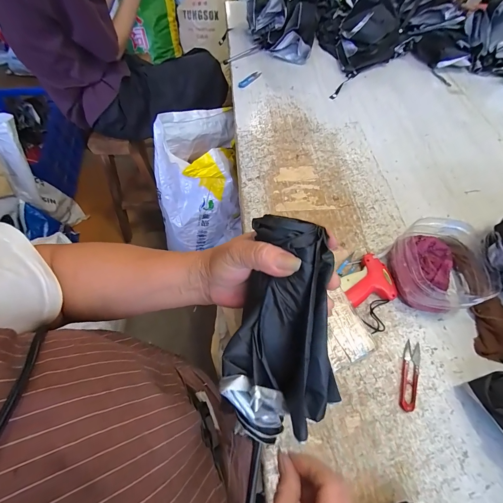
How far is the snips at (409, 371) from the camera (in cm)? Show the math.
Opposite edges: (409, 340), (403, 410)
Real span: about 12.0 cm
Apparent span = sqrt((409 - 403)^2 + (410 - 340)^2) = 70 px
Focal length: about 270 px
Distance = focal length * real span / apparent span = 270 * 12.0 / 70 = 46.3 cm
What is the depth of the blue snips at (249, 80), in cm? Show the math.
Opposite edges: (238, 87), (260, 72)
Real span: about 9.2 cm
Apparent span = sqrt((260 - 238)^2 + (87 - 72)^2) = 27 px
Distance = focal length * real span / apparent span = 270 * 9.2 / 27 = 92.0 cm
